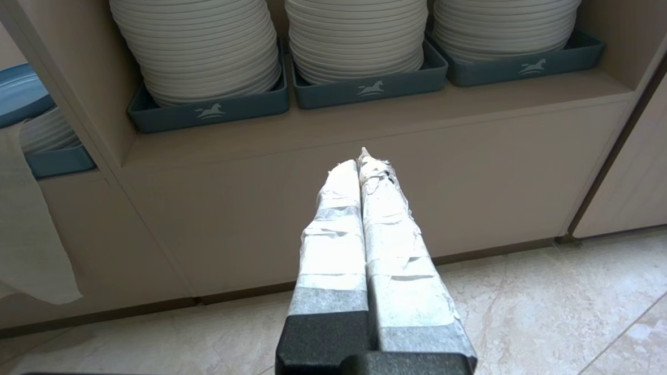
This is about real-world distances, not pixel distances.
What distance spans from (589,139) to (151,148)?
28.63 inches

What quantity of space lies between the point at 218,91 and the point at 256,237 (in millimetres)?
269

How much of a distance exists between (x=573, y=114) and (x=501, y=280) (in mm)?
385

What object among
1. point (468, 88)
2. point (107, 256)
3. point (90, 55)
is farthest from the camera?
point (107, 256)

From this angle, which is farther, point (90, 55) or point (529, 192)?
point (529, 192)

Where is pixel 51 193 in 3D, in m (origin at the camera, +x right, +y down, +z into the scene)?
(-0.432, 0.010, 0.544)

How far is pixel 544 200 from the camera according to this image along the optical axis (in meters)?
0.717

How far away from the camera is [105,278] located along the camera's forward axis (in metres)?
0.695

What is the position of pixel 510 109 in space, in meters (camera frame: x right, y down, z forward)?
(0.273, -0.120, 0.561)

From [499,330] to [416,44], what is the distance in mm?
567

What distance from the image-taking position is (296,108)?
0.608 metres

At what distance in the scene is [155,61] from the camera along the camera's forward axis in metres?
0.545

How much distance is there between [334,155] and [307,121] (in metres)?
0.071

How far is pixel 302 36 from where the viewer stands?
1.924ft

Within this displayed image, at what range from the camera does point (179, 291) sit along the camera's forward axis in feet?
2.487

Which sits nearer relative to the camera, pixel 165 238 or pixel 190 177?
pixel 190 177

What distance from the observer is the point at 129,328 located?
785 mm

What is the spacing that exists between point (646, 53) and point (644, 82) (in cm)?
4.5

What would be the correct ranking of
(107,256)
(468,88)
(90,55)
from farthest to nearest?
(107,256), (468,88), (90,55)

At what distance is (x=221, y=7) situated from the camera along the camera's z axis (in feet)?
1.679

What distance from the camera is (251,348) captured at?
2.411ft

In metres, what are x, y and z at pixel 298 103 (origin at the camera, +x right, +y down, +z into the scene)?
(-0.058, -0.138, 0.601)

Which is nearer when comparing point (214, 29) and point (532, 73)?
point (214, 29)
